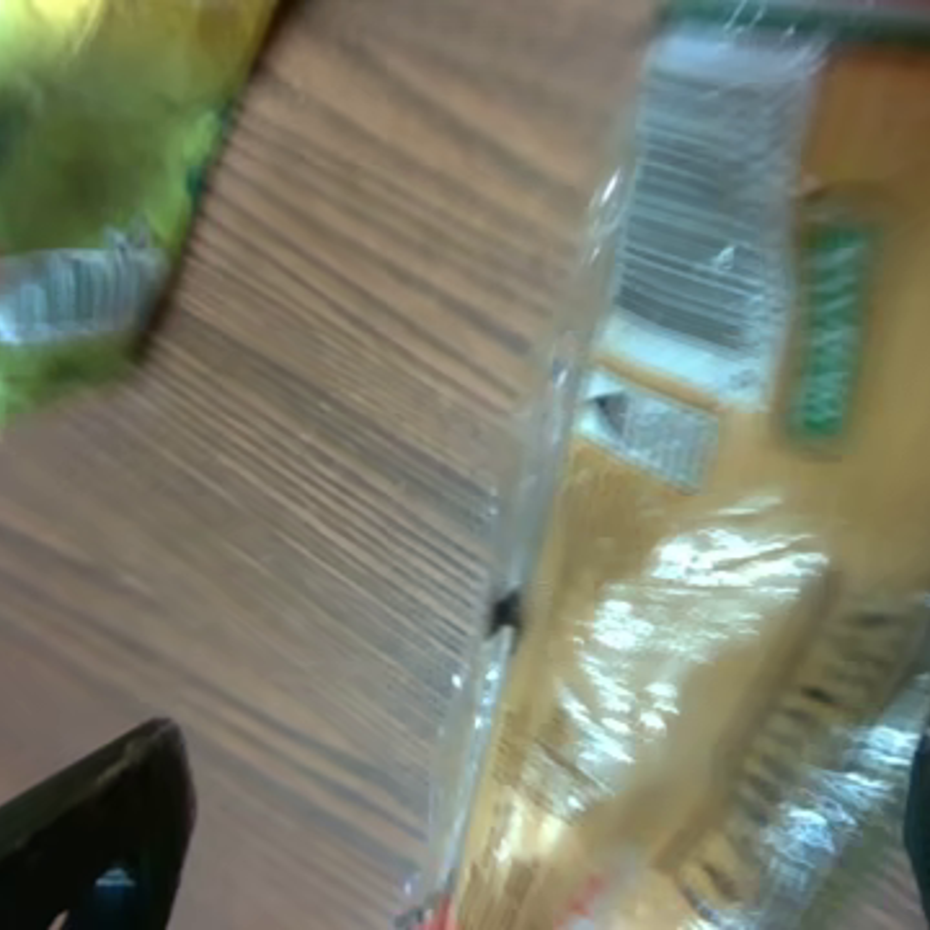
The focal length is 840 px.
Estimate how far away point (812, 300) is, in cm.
10.1
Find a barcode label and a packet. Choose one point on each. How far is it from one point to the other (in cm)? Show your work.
Barcode label: at (703, 282), depth: about 10.7 cm
Packet: at (3, 125), depth: about 15.9 cm
Difference in the image plane: about 13.1 cm
Depth difference = 15.9 - 10.7 = 5.2 cm
Total distance = sqrt(difference in the image plane^2 + depth difference^2) = sqrt(13.1^2 + 5.2^2) = 14.1 cm
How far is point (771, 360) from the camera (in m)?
0.105
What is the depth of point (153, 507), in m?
0.231
